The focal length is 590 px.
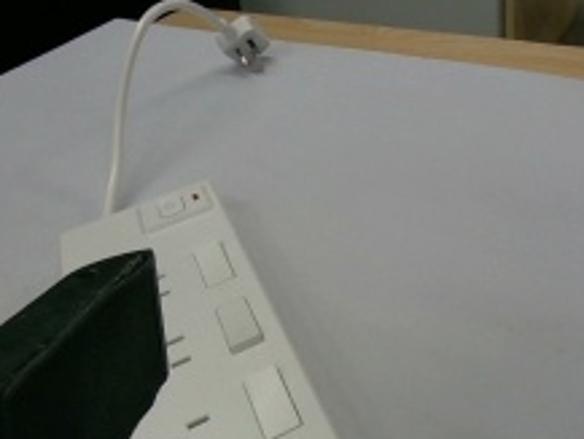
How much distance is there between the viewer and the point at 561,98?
14.72 inches

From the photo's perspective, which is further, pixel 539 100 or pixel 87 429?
pixel 539 100

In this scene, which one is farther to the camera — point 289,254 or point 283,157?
point 283,157

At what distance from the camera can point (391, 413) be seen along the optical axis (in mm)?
224

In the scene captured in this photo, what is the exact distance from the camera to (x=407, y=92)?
0.42m

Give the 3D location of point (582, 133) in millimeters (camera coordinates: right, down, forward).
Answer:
(178, -53, 338)

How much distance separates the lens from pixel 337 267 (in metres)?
0.30

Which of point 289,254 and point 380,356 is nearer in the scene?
point 380,356

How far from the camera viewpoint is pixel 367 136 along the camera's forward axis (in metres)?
0.39

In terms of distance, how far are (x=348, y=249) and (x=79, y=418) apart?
0.24 meters

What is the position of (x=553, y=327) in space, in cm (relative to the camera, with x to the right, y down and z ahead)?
(11.1, 4.6, 23.5)

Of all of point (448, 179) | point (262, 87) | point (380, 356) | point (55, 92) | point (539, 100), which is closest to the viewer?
point (380, 356)

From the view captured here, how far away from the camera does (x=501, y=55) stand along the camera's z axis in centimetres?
47.6

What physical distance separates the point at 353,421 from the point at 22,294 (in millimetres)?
205

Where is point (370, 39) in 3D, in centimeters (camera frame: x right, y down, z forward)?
(7.5, -17.1, 55.5)

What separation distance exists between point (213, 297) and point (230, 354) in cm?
3.5

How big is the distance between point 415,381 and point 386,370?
0.046ft

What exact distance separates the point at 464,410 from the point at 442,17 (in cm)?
144.1

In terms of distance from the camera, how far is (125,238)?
31.7 centimetres

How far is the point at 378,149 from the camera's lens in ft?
1.23

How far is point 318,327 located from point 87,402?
19.8 cm

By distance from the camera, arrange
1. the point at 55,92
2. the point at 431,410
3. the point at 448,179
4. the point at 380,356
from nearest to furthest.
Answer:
the point at 431,410 → the point at 380,356 → the point at 448,179 → the point at 55,92

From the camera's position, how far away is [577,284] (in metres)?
0.25
